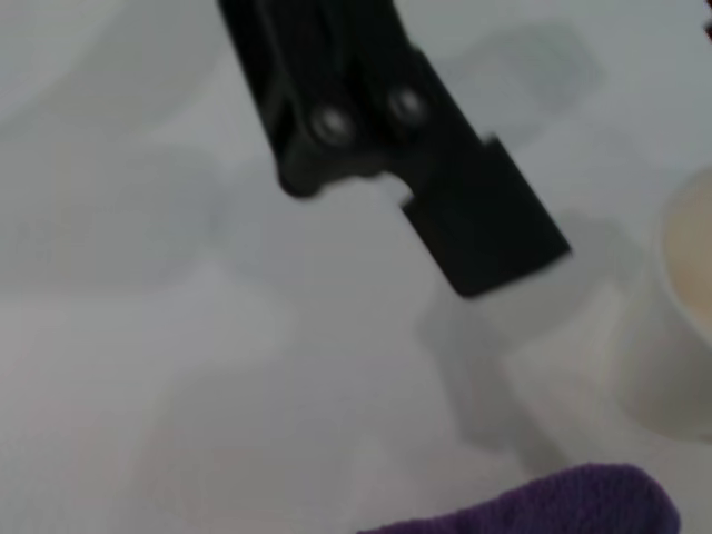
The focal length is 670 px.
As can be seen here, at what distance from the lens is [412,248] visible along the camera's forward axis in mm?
287

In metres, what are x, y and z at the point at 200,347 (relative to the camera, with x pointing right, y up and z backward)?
(-0.064, -0.031, -0.265)

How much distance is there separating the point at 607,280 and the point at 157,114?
0.217 metres

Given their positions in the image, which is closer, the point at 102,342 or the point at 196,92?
the point at 102,342

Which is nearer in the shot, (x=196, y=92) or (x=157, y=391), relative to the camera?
(x=157, y=391)

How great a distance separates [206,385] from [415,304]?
8.8cm

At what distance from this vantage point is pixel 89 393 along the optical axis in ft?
0.841

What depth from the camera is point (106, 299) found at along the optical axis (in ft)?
0.902

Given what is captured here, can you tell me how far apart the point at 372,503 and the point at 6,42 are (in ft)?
0.945

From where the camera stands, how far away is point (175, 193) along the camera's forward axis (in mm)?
300

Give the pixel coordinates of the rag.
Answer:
[544, 506]

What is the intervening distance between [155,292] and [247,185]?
63 millimetres

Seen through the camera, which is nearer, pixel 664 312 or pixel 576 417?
pixel 664 312

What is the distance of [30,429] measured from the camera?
0.250m

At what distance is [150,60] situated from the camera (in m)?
0.337

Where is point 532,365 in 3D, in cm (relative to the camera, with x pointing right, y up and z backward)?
(6.6, -3.7, -26.2)

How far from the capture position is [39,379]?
10.19 inches

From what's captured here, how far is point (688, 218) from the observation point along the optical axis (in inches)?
8.47
